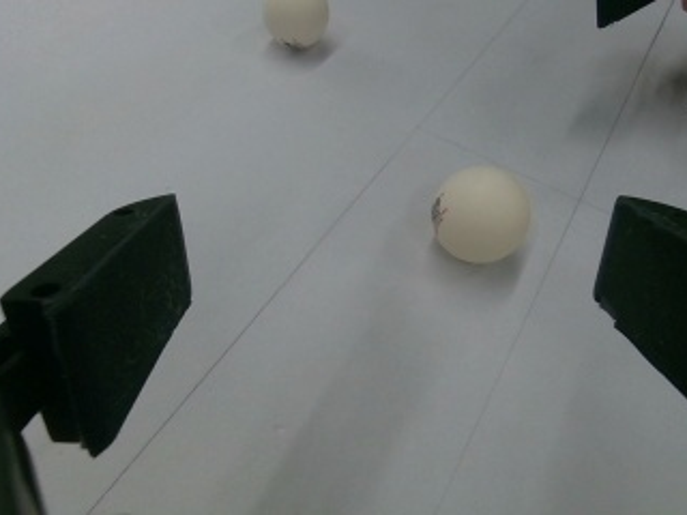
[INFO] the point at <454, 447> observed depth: 15.7 centimeters.
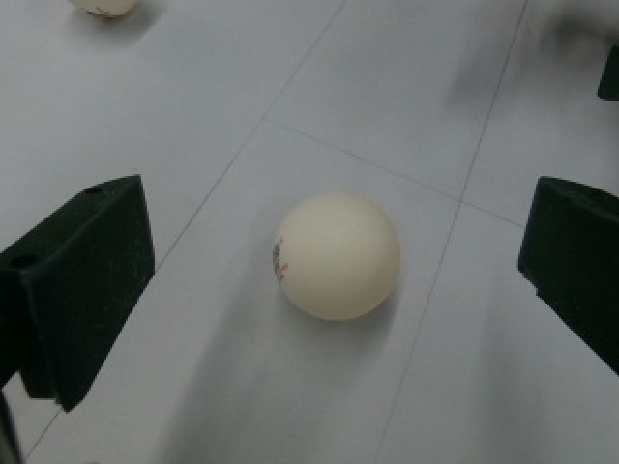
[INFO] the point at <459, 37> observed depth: 23.1 centimeters.
